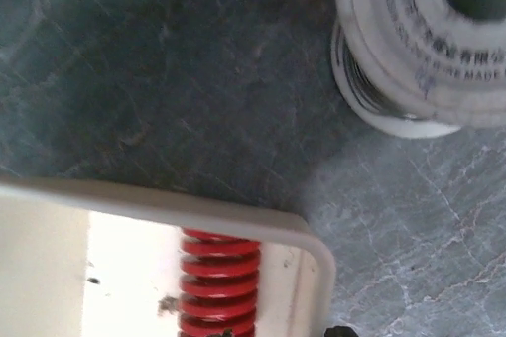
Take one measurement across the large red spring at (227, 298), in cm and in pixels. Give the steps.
Actual span ~ 2.8 cm
Edges: (181, 296), (256, 300)
Span in pixels = sqrt((256 - 181)**2 + (300 - 296)**2) = 75 px
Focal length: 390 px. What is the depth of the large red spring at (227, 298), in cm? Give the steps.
Depth = focal length * actual span / span in pixels = 390 * 2.8 / 75 = 14.6 cm
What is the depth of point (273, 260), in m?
0.159
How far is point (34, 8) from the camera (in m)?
0.160
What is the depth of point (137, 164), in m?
0.165
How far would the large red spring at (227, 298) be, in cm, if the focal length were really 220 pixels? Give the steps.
Depth = focal length * actual span / span in pixels = 220 * 2.8 / 75 = 8.2 cm
